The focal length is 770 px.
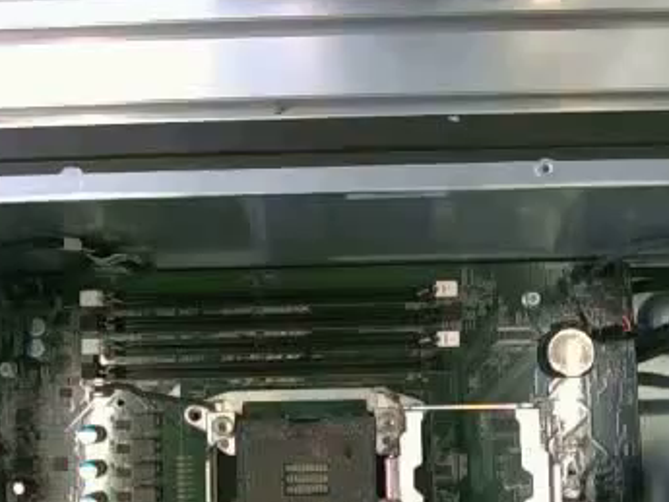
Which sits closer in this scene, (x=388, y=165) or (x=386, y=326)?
(x=388, y=165)

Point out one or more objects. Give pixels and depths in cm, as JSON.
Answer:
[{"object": "cpu cover", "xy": [516, 475], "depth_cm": 32.6}]

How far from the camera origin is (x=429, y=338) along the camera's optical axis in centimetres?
32.9

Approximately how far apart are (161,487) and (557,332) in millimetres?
182

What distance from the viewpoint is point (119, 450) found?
1.040 feet

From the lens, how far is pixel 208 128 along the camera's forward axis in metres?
0.191

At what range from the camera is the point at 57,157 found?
0.618 feet

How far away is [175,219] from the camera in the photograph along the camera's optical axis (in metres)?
0.267

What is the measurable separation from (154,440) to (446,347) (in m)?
0.131

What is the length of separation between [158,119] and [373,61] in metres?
0.105

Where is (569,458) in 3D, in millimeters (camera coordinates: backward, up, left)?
(-328, -89, -100)

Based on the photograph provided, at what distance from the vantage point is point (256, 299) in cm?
33.3

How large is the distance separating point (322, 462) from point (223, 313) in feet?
0.252

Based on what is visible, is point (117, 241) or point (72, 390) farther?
point (72, 390)

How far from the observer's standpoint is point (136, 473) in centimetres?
31.0

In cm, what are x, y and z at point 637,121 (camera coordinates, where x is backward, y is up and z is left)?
(-19.7, 3.1, -7.3)

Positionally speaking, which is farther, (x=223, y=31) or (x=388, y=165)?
(x=223, y=31)

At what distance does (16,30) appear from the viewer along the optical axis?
14.60 inches
